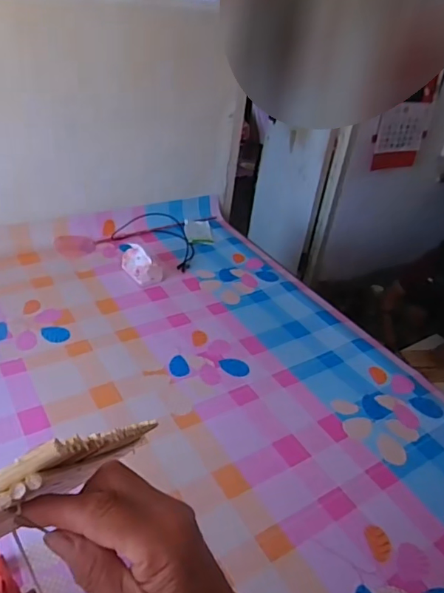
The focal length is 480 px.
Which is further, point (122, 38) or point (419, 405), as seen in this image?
point (122, 38)

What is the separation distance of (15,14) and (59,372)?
100.1 centimetres

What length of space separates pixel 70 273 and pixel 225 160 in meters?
0.748

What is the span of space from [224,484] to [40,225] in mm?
1154

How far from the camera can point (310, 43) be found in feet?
7.153

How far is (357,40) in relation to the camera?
200.0 centimetres

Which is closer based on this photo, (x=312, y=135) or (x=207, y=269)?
(x=207, y=269)

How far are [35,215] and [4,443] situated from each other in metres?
0.908

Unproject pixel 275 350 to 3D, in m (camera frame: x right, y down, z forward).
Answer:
(0.156, 0.157, 1.412)

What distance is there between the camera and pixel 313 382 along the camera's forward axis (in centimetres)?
133.3

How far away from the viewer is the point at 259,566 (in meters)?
0.884

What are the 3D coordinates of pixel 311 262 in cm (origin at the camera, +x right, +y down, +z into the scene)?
(45.1, -17.0, 243.4)

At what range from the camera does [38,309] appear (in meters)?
1.451

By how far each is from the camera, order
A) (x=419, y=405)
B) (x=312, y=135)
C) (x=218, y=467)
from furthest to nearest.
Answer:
1. (x=312, y=135)
2. (x=419, y=405)
3. (x=218, y=467)

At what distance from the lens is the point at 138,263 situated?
1.575 meters

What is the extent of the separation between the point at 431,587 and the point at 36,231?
5.081 ft

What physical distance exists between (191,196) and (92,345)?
791mm

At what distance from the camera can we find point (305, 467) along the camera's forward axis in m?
1.064

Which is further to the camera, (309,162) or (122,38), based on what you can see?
(309,162)

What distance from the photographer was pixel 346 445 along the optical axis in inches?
43.88

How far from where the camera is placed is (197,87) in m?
1.699

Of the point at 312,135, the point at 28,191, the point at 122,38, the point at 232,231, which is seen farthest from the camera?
the point at 312,135

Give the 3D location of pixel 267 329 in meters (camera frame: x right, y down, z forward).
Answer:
(0.136, 0.099, 1.459)
